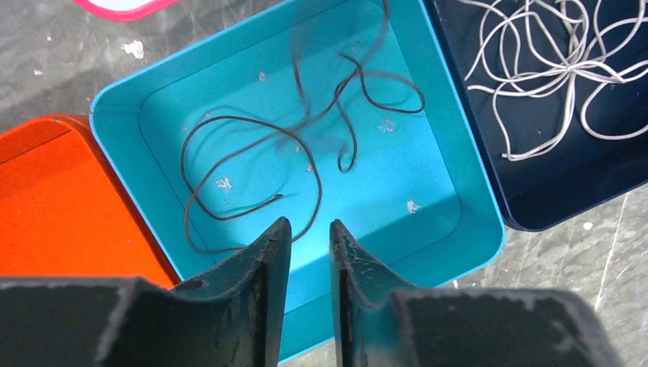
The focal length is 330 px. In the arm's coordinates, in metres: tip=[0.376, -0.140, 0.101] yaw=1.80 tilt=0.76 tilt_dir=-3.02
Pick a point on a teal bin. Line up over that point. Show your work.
Teal bin: at (413, 202)
Spot straight below the gripper: (303, 193)
Offset right in the image ≈ 0.081 m
Offset up in the image ≈ -0.008 m
Image right, in the arm's axes = (cos(yaw), sin(yaw)) = (cos(1.80), sin(1.80)) = (-0.227, 0.974)
Image up, in the arm's axes = (-sin(yaw), cos(yaw)) = (-0.974, -0.227)
Move = offset right * image right + offset up * image up = 0.081 * (-0.227, 0.974) + (-0.008) * (-0.974, -0.227) = (-0.011, 0.081) m
Target = tip + move = (0.376, -0.140) + (-0.011, 0.081) = (0.365, -0.059) m
Length of the move = sqrt((-0.011)^2 + 0.081^2) = 0.082 m
Already lined up (within 0.02 m)? 0.082 >= 0.02, so no
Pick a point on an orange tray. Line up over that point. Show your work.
Orange tray: at (75, 233)
Spot straight below the gripper: (303, 193)
Offset right in the image ≈ -0.161 m
Offset up in the image ≈ -0.028 m
Image right, in the arm's axes = (cos(yaw), sin(yaw)) = (cos(1.80), sin(1.80)) = (-0.227, 0.974)
Image up, in the arm's axes = (-sin(yaw), cos(yaw)) = (-0.974, -0.227)
Move = offset right * image right + offset up * image up = -0.161 * (-0.227, 0.974) + (-0.028) * (-0.974, -0.227) = (0.064, -0.150) m
Target = tip + move = (0.376, -0.140) + (0.064, -0.150) = (0.440, -0.290) m
Length of the move = sqrt(0.064^2 + (-0.150)^2) = 0.163 m
Already lined up (within 0.02 m)? 0.163 >= 0.02, so no
